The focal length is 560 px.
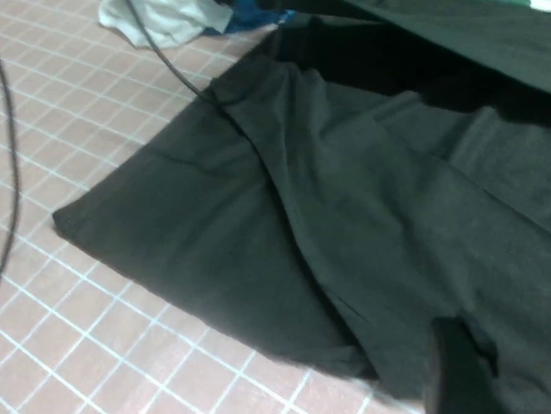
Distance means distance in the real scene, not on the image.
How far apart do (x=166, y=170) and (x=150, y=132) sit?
2.79 inches

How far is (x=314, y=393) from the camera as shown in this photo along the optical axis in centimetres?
41.9

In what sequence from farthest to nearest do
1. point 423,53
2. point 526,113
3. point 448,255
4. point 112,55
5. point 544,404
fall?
point 112,55 → point 423,53 → point 526,113 → point 448,255 → point 544,404

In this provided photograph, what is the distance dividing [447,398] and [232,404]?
37.3cm

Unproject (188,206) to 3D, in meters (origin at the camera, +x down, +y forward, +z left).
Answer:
(-0.001, 0.565, 0.087)

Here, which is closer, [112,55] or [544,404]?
[544,404]

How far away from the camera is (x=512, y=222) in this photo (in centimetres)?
46.4

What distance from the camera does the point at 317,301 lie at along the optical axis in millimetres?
464

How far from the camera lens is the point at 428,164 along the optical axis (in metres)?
0.520

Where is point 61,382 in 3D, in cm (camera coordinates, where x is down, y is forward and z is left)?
(14.7, 47.8, 17.8)

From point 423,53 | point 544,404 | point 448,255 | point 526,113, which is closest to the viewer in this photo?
point 544,404

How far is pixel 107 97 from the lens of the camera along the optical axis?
0.716 metres

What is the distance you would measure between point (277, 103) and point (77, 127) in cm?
24.7

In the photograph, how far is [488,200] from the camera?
1.584ft

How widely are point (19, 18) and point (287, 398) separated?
30.12 inches

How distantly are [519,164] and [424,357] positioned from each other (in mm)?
209

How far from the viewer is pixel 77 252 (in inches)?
22.25

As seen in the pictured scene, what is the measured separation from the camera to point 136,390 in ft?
1.499

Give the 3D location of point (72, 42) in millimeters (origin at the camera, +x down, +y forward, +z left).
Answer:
(-233, 816, 286)

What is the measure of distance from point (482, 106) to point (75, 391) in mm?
453

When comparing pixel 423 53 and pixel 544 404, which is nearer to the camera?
pixel 544 404

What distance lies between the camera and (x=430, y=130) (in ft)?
1.805

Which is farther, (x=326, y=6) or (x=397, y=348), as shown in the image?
(x=326, y=6)
